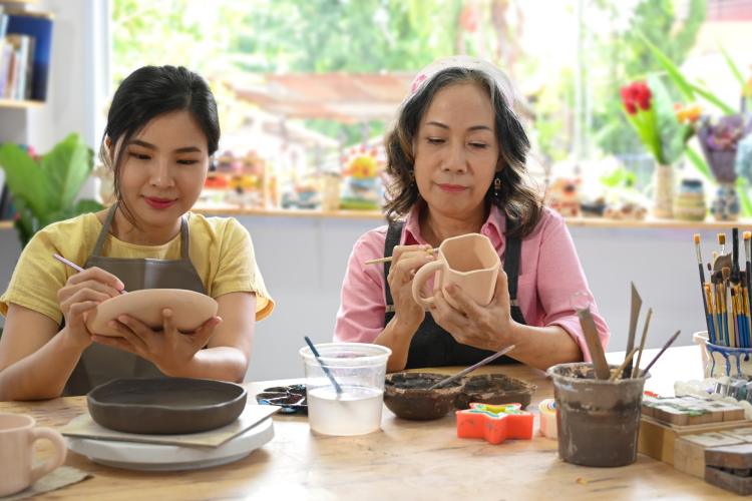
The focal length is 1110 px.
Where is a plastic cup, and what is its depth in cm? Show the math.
Pixel: (353, 384)
Endpoints: (339, 435), (352, 343)
Apparent size = sqrt((352 - 339)**2 + (435 - 343)**2) = 93 px
Actual size ~ 11.5 cm
Depth = focal length * actual size / apparent size = 1110 * 11.5 / 93 = 137.3 cm
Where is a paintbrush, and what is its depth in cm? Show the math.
Pixel: (702, 280)
Endpoints: (696, 234), (709, 335)
Apparent size = sqrt((709 - 696)**2 + (335 - 234)**2) = 102 px
Actual size ~ 13.7 cm
Depth = focal length * actual size / apparent size = 1110 * 13.7 / 102 = 149.1 cm
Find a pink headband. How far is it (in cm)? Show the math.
Pixel: (469, 65)
Endpoints: (420, 70), (510, 79)
Apparent size = sqrt((510 - 420)**2 + (79 - 70)**2) = 90 px
Actual size ~ 15.7 cm
Depth = focal length * actual size / apparent size = 1110 * 15.7 / 90 = 193.6 cm
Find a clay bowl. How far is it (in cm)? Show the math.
Pixel: (166, 404)
Endpoints: (90, 406), (245, 404)
Apparent size = sqrt((245 - 90)**2 + (406 - 404)**2) = 155 px
Actual size ~ 17.8 cm
Depth = focal length * actual size / apparent size = 1110 * 17.8 / 155 = 127.5 cm
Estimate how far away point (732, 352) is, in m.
1.472
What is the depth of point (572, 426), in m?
1.253
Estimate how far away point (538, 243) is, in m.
1.896
